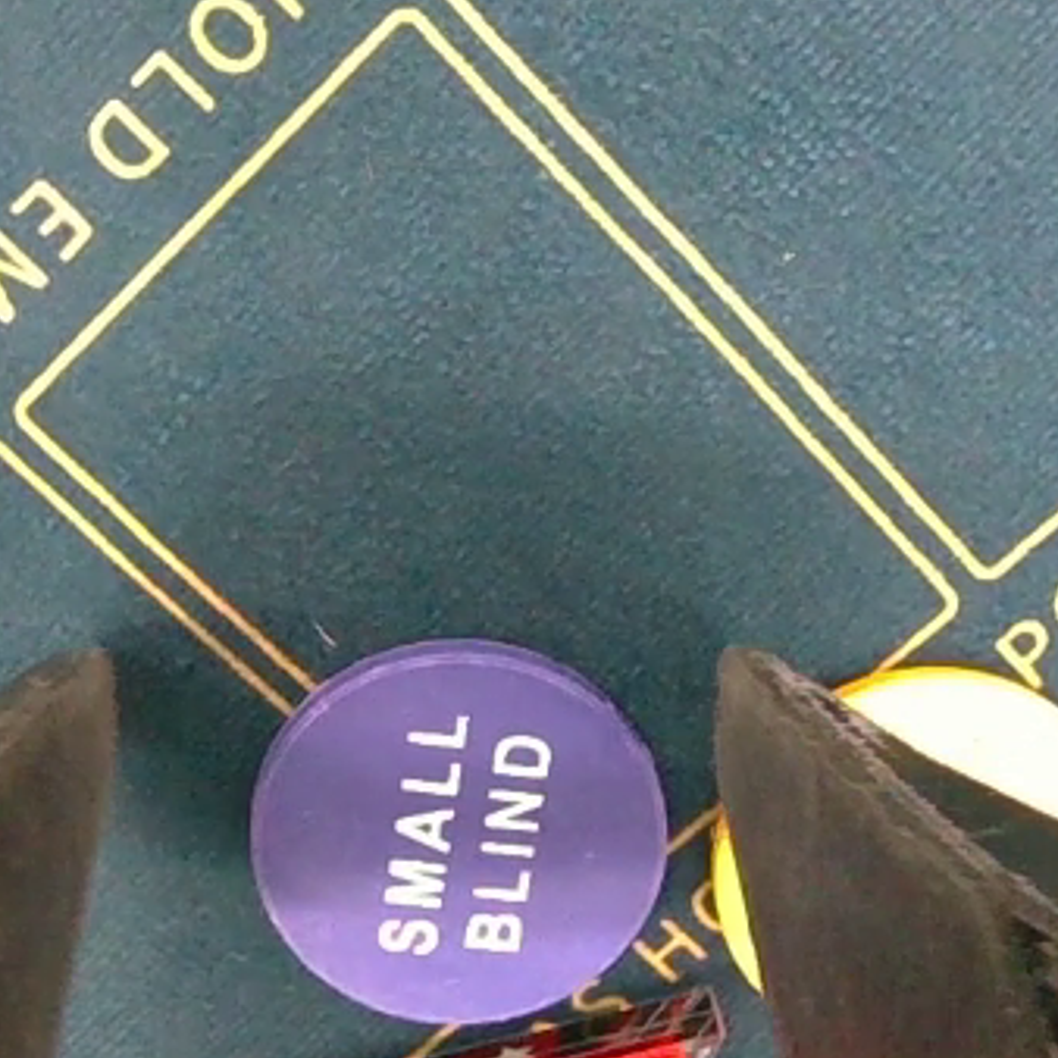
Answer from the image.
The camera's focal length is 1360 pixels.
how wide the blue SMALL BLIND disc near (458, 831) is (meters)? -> About 0.047 m.
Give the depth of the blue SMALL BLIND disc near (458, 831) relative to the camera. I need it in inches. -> That's 6.1 in.
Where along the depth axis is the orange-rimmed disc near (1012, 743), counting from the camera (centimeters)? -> Estimated at 15.3 cm.
